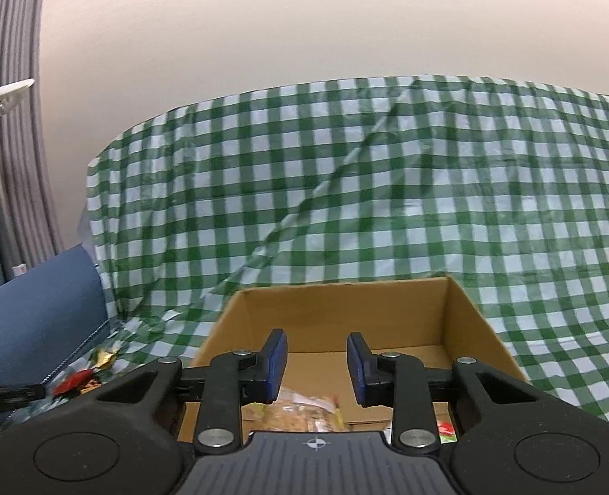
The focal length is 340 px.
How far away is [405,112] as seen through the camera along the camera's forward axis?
2.011ft

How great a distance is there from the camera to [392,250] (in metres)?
0.580

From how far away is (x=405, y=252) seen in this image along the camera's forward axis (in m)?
0.571

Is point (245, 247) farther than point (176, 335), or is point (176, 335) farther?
point (245, 247)

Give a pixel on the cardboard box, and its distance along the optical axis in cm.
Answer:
(343, 313), 43.1 cm

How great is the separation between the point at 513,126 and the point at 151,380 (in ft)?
2.420

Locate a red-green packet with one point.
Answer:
(445, 429)

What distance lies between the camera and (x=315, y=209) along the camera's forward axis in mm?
636

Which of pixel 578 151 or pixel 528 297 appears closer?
pixel 528 297

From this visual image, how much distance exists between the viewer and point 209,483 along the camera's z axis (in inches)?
1.68

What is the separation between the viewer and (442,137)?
598 mm

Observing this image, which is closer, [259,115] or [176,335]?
[176,335]

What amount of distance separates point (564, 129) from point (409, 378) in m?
0.775

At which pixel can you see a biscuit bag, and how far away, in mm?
(298, 413), 297 mm

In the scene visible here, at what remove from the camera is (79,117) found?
83.4 centimetres

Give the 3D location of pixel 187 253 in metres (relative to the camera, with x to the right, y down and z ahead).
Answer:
(-0.237, 0.011, 0.664)

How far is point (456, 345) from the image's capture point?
373 mm

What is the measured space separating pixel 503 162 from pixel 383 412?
0.515 metres

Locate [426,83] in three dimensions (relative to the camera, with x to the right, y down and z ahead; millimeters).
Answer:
(245, -338, 614)

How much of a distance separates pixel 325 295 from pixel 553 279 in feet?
1.377
